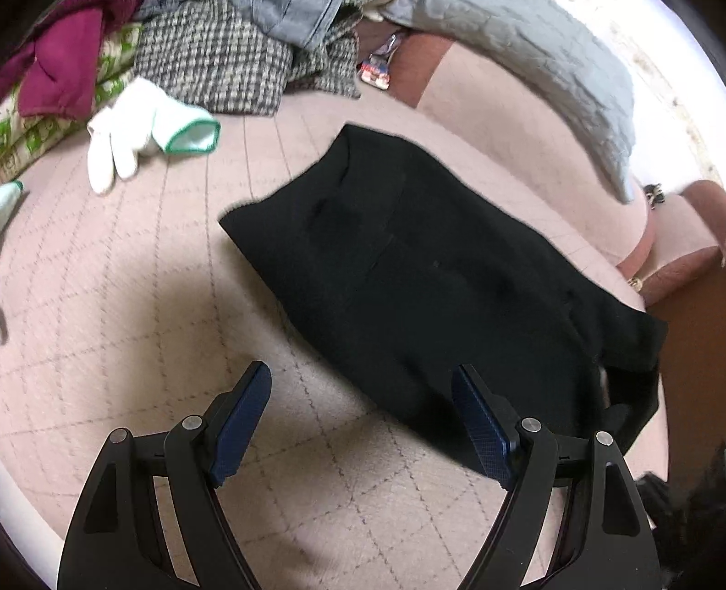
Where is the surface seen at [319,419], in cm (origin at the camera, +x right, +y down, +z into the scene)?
(-2.1, 5.9, 12.5)

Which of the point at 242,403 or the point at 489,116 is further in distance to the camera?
the point at 489,116

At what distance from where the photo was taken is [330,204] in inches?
7.01

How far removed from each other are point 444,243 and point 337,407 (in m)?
0.14

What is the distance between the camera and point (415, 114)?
42.8 centimetres

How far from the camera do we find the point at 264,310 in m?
0.14

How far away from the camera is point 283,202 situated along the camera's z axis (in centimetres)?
16.4

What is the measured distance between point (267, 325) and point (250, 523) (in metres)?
0.10

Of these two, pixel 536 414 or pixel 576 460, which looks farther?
pixel 536 414

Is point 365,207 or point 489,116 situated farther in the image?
point 489,116

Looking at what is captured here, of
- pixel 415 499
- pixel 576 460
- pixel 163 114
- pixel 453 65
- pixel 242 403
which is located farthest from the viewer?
pixel 453 65

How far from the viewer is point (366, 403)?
13.8 centimetres

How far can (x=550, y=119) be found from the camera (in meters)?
0.40

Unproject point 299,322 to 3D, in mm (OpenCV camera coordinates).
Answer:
(-31, 13, 135)

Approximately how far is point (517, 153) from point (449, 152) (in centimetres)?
21.6

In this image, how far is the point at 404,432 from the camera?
136 mm

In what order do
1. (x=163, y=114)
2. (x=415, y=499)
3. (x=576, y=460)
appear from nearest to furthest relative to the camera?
(x=576, y=460) → (x=415, y=499) → (x=163, y=114)

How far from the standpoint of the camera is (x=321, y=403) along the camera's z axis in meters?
0.13

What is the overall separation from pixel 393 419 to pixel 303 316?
7.1 centimetres

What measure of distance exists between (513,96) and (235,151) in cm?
52.2

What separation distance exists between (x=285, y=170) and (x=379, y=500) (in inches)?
9.32

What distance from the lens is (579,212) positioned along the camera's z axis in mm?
475

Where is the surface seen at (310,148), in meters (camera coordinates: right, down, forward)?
(-0.050, -0.140, 0.241)
